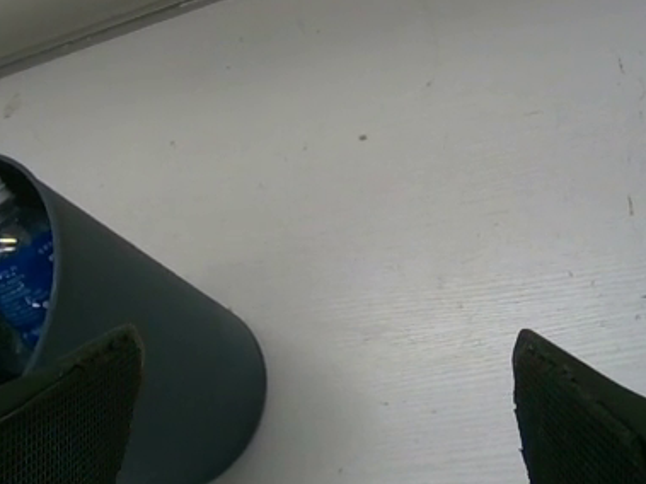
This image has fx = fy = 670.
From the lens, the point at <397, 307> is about 51.3 cm away.
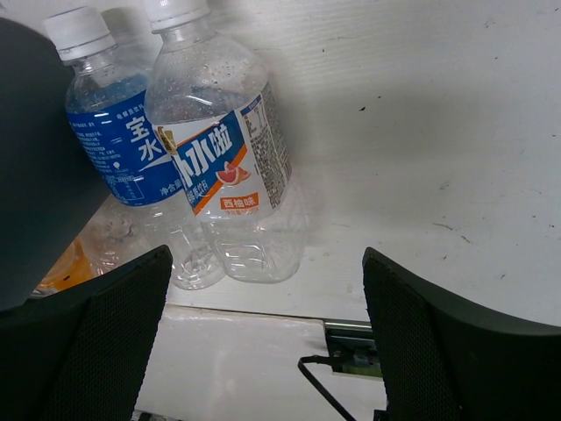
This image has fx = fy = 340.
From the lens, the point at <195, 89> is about 17.5 cm away.
